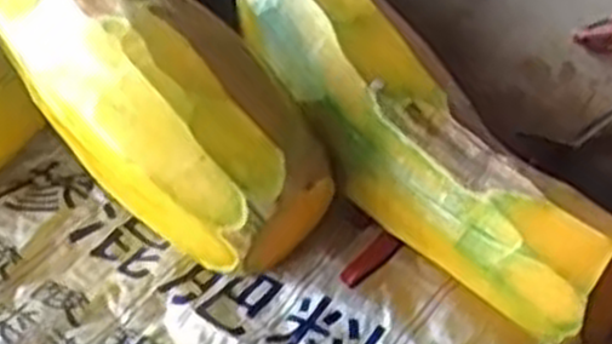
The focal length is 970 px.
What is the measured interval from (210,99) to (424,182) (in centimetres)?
14.4

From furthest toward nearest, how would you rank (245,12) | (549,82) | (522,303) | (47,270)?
(549,82)
(245,12)
(47,270)
(522,303)

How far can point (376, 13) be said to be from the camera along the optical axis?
691 millimetres

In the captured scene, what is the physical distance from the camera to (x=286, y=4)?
708mm

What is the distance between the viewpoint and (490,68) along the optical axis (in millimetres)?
882

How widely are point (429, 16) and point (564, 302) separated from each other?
17.38 inches

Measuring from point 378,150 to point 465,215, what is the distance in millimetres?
75

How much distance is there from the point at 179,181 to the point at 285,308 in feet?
0.369

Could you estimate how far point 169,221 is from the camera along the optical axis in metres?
0.614

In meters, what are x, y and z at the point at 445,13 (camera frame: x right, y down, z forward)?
(0.136, -0.154, 0.940)

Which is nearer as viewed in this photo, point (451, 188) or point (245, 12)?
point (451, 188)

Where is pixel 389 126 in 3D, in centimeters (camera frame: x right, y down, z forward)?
(5.4, -3.0, 62.9)

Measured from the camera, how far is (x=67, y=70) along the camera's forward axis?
0.606 meters

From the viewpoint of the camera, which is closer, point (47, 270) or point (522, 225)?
point (522, 225)

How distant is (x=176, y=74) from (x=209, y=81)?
0.067 feet

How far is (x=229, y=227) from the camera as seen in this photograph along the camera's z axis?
589 millimetres

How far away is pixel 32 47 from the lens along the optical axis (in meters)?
0.629

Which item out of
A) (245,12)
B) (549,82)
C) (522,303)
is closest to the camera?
(522,303)

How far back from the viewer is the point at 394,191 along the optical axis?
62.8 centimetres

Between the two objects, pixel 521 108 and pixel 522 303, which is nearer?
pixel 522 303

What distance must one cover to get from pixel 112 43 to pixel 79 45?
22 mm

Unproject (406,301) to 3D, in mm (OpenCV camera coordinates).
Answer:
(65, 84, 631)

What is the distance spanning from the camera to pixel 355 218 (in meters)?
0.687
